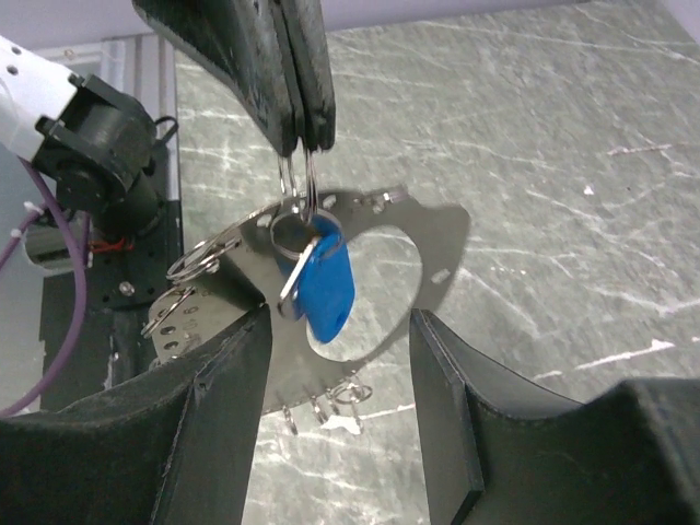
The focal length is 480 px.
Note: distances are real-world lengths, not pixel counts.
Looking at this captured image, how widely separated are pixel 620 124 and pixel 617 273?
215 millimetres

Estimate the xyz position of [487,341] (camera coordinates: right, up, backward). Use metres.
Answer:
(0.124, -0.072, -0.428)

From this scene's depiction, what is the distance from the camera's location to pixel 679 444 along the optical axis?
0.031m

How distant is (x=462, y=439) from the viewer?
72 mm

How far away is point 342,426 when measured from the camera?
391 millimetres

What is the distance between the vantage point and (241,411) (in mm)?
109

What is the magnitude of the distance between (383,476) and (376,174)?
303mm

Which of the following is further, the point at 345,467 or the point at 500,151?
the point at 500,151

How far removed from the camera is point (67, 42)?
619mm

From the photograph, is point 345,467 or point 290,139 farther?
point 345,467

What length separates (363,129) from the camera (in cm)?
55.2

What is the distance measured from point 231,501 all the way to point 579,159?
54.6cm

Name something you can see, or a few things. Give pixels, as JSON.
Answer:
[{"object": "blue key", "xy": [325, 279]}, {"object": "keyring", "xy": [206, 258]}]

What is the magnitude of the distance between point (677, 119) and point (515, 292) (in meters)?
0.338

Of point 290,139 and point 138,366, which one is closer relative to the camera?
point 290,139

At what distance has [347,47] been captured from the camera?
2.051 feet

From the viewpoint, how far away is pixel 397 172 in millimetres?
522

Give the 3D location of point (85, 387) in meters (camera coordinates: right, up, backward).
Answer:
(-0.222, -0.105, -0.400)
